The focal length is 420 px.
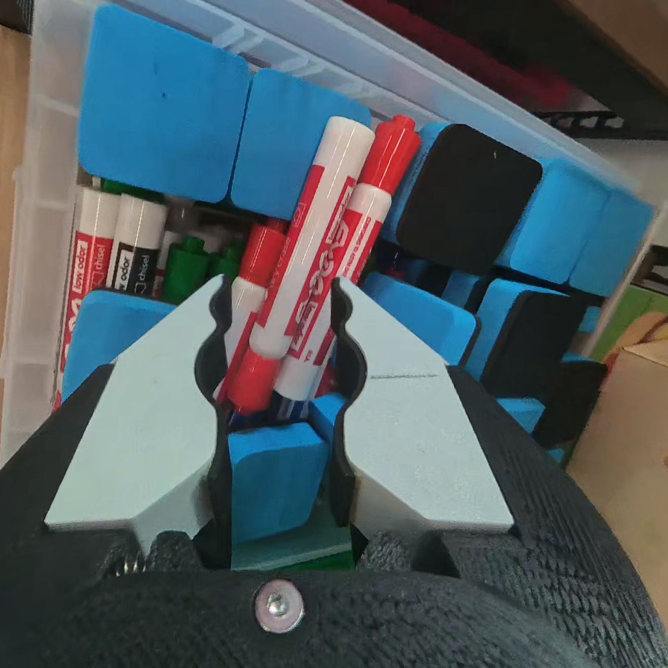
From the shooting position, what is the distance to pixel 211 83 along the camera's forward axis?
135mm

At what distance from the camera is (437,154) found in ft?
0.540

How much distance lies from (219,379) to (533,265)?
162 millimetres

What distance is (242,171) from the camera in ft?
0.494

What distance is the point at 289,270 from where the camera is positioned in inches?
6.39

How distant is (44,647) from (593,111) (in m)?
0.689

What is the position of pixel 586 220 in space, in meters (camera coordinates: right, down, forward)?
(0.116, -0.055, 0.212)

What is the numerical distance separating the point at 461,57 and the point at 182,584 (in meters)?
0.603

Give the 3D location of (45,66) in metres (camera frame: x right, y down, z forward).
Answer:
(-0.094, -0.087, 0.120)

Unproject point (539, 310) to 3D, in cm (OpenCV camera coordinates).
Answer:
(9.0, -1.2, 20.1)

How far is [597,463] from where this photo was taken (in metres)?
0.308

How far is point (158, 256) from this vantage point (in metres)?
0.164

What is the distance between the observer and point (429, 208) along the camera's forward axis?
17.5cm

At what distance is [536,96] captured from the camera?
586mm

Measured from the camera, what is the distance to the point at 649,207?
9.28 inches
